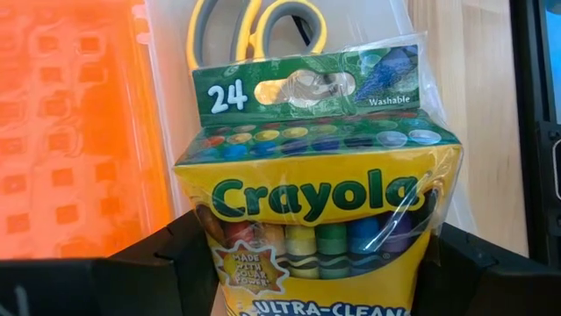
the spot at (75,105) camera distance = 14.2 cm
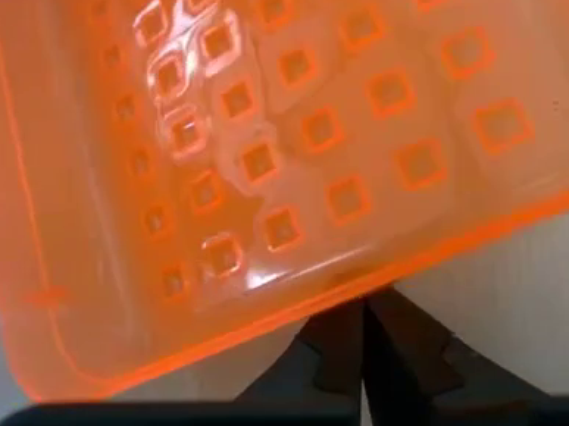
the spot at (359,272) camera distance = 11.8 cm
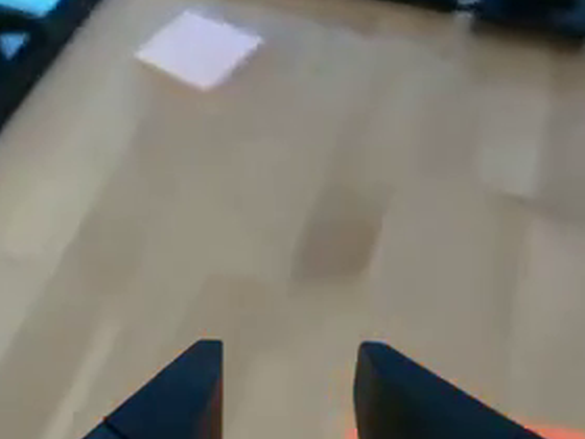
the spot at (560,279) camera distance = 43.4 cm
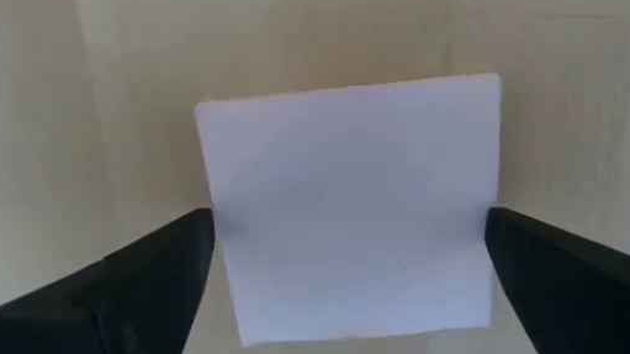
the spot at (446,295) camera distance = 11.9 cm
